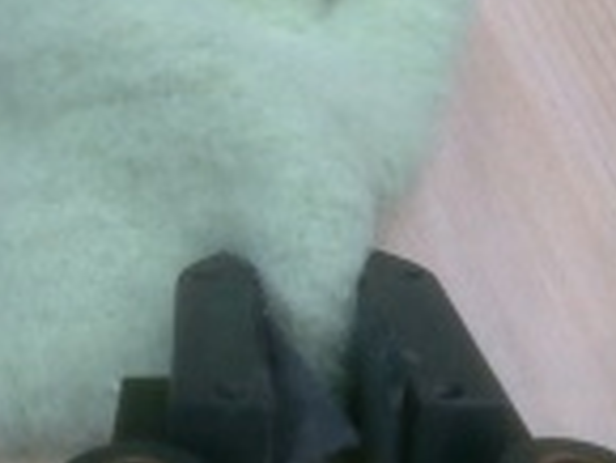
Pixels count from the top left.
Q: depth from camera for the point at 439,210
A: Roughly 15.5 cm
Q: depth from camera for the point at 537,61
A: Roughly 16.8 cm
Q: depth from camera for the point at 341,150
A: Roughly 9.6 cm
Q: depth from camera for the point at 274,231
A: Roughly 9.0 cm
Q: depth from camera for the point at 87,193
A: Roughly 9.2 cm
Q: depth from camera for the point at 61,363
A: Roughly 8.8 cm
